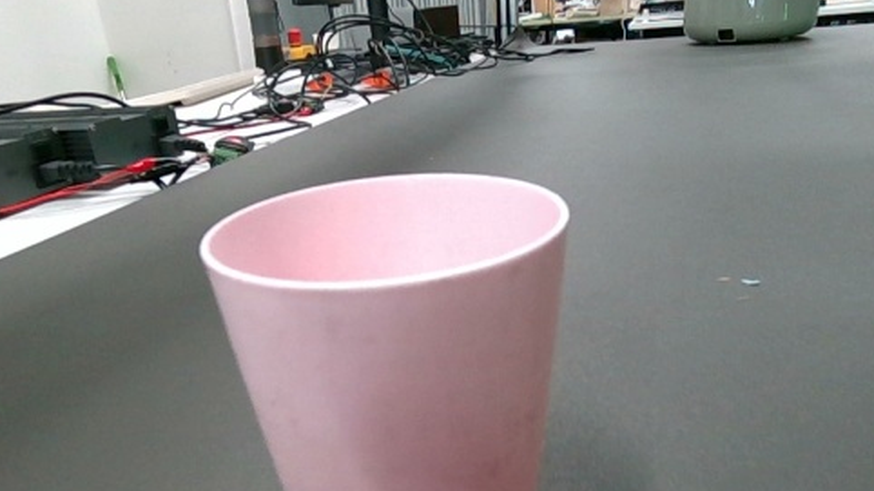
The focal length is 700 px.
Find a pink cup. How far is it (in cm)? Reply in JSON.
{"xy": [388, 303], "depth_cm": 11.4}
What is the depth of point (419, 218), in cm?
18.0
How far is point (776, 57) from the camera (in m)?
1.086
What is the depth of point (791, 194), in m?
0.416
